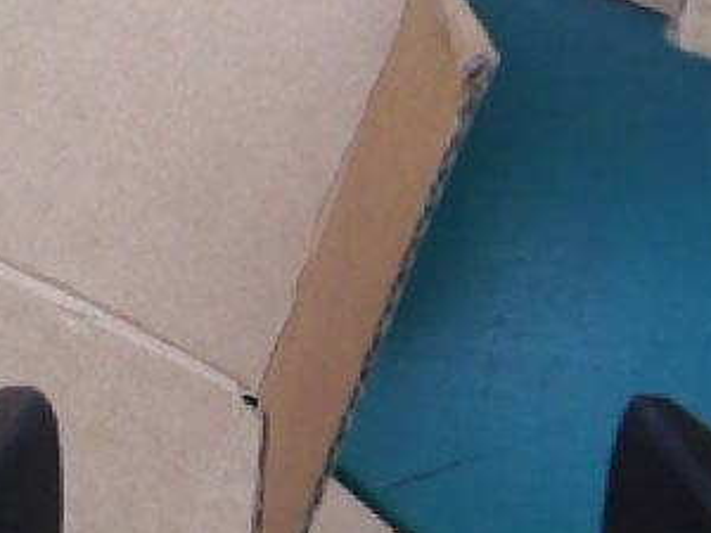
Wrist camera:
> Assess if the spot at <650, 117> is at a larger distance from the camera than the spot at <629, 467>.
yep
> Work out how far the spot at <58, 100> is from the camera's viewpoint.
roughly 9.3 inches
> distance from camera to the spot at <207, 408>?
roughly 9.6 inches
> Quick one: depth of the spot at <266, 228>?
roughly 9.1 inches
> At what distance from the camera does the spot at <266, 429> appear?
roughly 9.0 inches
> Tell me how far it is between the spot at <207, 408> and the spot at <159, 126>.
roughly 2.3 inches
> Say the depth of the spot at <159, 126>.
roughly 9.1 inches
